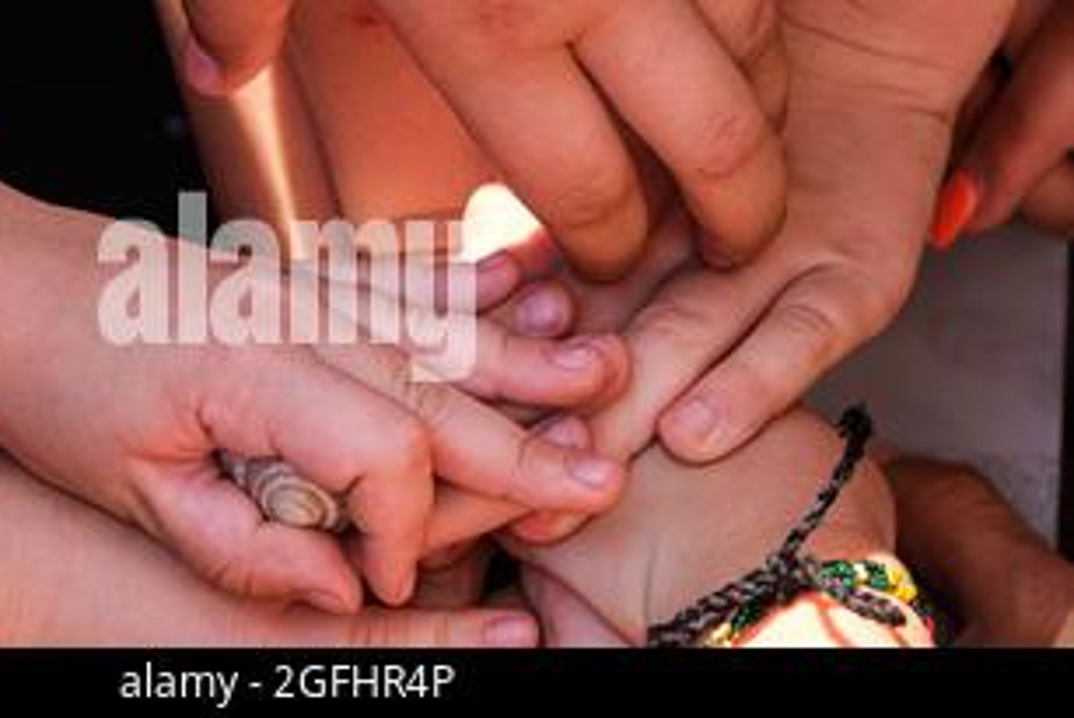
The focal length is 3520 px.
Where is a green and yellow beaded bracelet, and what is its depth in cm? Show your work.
Location: (834, 576)
Endpoints: (704, 639), (911, 579)
Size in the image = sqrt((911 - 704)^2 + (639 - 579)^2) = 216 px
Actual size ≈ 3.8 cm
Distance from the camera = focal length * actual size / size in the image = 3520 * 3.8 / 216 = 61.9 cm
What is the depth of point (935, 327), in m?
0.769
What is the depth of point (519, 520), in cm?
63.5
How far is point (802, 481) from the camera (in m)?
0.641
